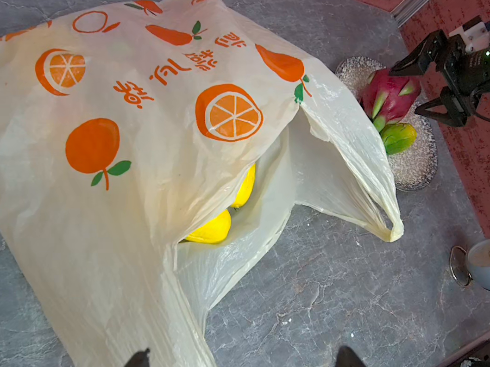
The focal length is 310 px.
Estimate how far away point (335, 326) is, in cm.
40.8
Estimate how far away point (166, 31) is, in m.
0.31
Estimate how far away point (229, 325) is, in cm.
34.4
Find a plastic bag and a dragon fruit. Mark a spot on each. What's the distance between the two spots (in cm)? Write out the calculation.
Plastic bag: at (112, 117), depth ≈ 23.4 cm
Dragon fruit: at (390, 96), depth ≈ 52.7 cm
Difference across the image ≈ 36.1 cm
Depth difference = 52.7 − 23.4 = 29.3 cm
Total distance = √(difference across the image² + depth difference²) = √(36.1² + 29.3²) = 46.5 cm
